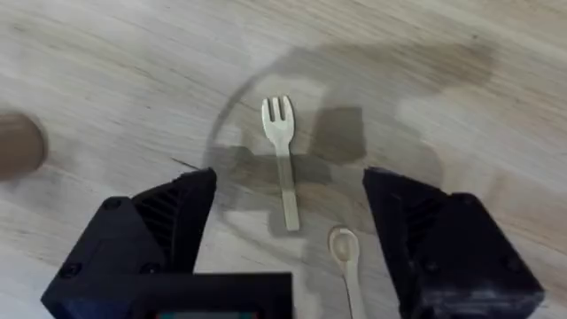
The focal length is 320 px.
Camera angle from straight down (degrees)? 11
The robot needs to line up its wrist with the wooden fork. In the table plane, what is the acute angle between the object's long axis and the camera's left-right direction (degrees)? 81
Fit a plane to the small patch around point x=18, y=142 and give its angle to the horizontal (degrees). 87
